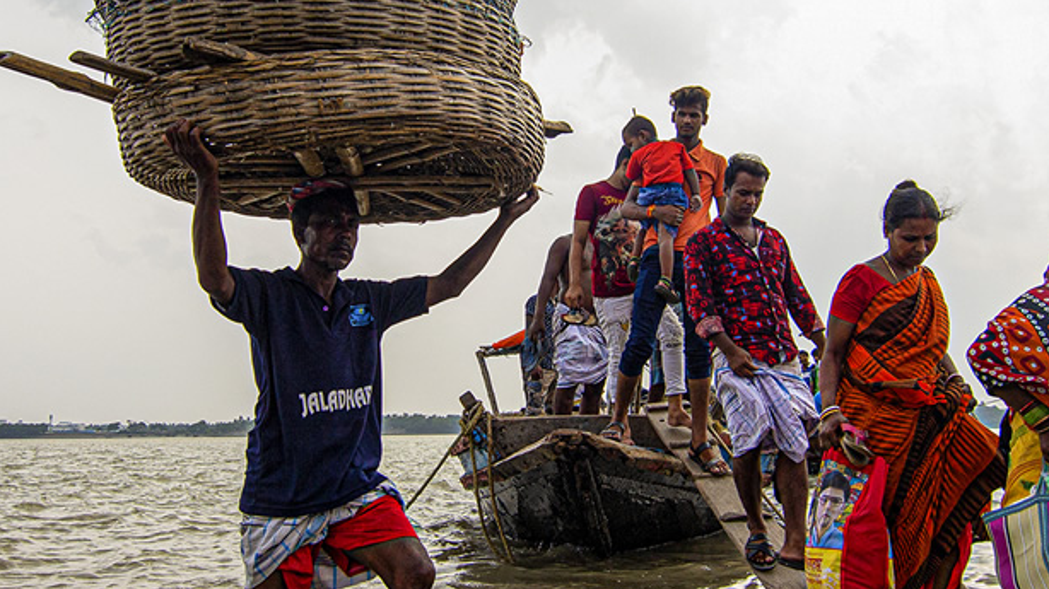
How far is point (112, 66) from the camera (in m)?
3.055
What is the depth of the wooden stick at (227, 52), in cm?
312.7
